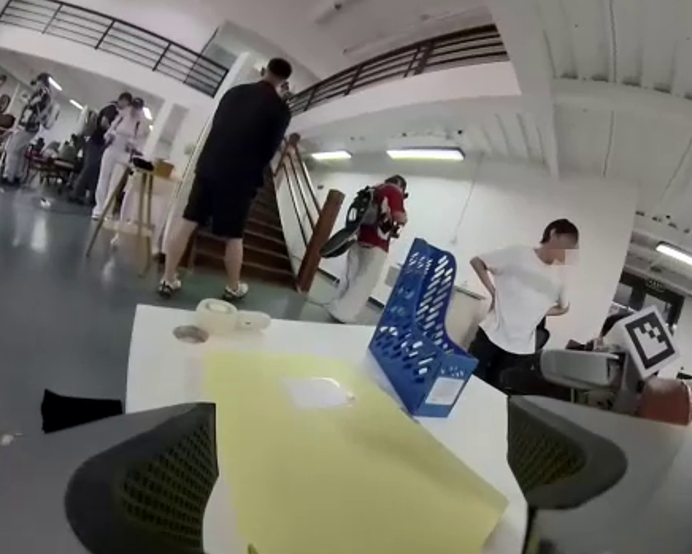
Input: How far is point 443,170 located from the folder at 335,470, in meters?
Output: ~3.712 meters.
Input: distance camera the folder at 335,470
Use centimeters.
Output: ~17.5 centimeters.
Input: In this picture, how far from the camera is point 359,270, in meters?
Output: ~2.245 meters.
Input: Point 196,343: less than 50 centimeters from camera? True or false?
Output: True.
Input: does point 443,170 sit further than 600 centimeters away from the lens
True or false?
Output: False.
